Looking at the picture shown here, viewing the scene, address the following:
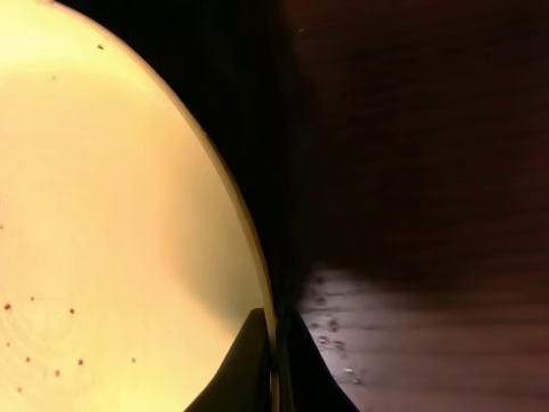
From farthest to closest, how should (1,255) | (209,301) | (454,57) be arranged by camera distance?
(1,255), (209,301), (454,57)

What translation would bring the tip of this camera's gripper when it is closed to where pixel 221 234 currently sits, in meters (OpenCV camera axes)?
(-0.015, -0.026, 0.018)

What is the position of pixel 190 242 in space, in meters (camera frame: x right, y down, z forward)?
(-0.026, 0.011, 0.117)

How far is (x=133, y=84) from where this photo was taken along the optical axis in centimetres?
11.4

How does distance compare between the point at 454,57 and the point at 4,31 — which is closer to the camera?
the point at 454,57

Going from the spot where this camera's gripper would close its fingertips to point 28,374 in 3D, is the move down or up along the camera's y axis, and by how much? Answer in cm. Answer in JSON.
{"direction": "down", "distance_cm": 3.2}

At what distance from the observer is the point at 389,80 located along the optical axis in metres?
0.10

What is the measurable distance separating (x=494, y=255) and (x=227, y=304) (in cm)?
7.8

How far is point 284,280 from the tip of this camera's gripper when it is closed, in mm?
26

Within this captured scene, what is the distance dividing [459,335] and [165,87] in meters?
0.12

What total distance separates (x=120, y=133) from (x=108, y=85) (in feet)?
0.05

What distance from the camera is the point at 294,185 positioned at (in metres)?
0.11

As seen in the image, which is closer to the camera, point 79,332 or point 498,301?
point 498,301

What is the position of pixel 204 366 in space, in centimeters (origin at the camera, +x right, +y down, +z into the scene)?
(-2.2, 5.1, 11.8)

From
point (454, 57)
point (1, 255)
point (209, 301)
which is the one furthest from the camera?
point (1, 255)

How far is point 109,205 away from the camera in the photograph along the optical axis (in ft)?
0.41

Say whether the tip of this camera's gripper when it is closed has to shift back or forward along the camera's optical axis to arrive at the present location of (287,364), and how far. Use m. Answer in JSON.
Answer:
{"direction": "back", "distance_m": 0.028}

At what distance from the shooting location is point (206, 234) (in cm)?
11.4

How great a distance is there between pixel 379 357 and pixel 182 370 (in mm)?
64

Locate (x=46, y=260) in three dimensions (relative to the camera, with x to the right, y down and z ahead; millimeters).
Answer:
(-83, 20, 134)

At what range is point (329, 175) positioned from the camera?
0.11 metres

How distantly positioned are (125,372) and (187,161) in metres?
0.08

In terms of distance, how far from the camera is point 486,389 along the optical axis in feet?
0.36

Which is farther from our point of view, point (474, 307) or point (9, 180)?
point (9, 180)

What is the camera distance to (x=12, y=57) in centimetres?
12.3

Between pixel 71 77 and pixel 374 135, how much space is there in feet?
0.32

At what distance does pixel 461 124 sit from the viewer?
98 mm
